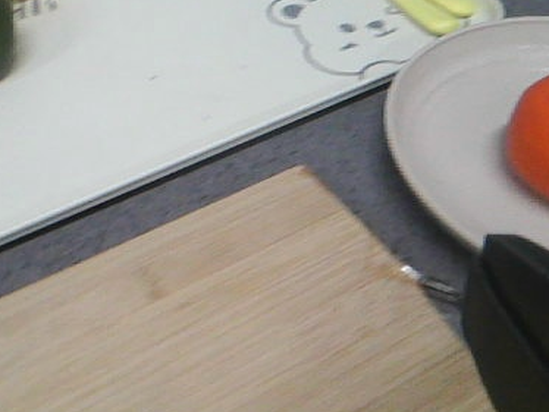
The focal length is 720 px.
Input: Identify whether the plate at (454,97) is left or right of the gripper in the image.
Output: Right
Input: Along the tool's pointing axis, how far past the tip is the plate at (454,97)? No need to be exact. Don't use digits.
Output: Two hundred eighty-four millimetres
